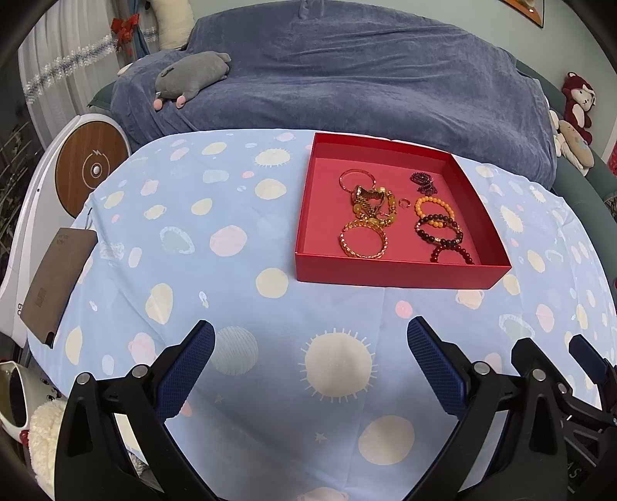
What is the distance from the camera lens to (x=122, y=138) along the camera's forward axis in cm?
78.1

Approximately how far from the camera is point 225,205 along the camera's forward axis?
12.32 inches

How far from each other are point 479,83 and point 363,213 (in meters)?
1.284

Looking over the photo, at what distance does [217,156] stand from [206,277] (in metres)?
0.264

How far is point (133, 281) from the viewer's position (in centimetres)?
23.3

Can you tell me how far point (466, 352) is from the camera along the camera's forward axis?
0.189 metres

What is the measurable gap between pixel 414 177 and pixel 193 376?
0.390 metres

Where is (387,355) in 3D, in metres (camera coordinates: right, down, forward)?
(0.072, 0.097, 0.195)

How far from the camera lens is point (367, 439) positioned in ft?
0.486

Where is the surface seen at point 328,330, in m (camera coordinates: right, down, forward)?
(0.018, 0.075, 0.211)

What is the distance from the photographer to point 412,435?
0.478 feet

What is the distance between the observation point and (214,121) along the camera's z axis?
2.631 ft

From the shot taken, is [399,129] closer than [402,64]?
Yes

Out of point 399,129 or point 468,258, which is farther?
point 399,129

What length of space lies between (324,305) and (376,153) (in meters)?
0.272

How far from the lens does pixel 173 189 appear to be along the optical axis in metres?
0.339

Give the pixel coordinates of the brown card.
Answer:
[58,281]

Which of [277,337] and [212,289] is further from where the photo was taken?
[212,289]
